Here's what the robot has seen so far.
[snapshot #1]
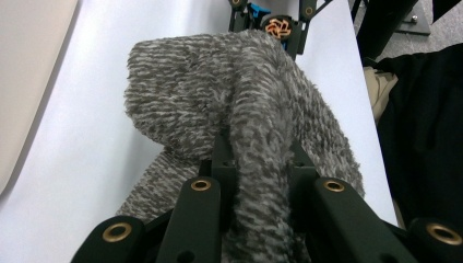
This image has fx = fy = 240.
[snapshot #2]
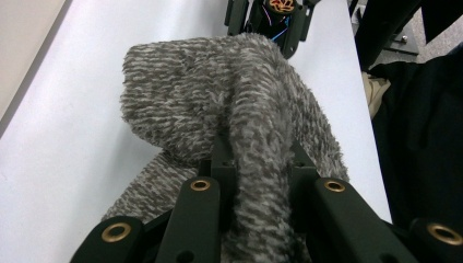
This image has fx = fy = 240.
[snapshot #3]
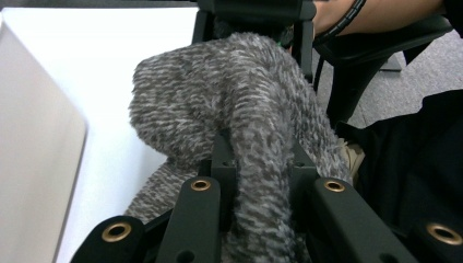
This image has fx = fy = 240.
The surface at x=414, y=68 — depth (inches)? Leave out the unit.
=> 51.9
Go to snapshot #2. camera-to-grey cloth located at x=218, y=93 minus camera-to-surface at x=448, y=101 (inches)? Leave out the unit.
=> -6.8
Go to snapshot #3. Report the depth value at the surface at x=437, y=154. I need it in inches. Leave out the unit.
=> 11.9
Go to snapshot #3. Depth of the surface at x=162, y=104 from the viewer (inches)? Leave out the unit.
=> 4.4
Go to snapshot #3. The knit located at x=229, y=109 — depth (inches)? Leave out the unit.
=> 3.6
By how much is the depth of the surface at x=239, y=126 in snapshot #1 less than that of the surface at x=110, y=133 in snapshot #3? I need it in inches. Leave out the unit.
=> 8.4
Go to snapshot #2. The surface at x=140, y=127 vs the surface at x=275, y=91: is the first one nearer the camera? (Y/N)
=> N
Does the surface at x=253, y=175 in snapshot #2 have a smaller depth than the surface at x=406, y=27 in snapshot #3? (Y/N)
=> Y
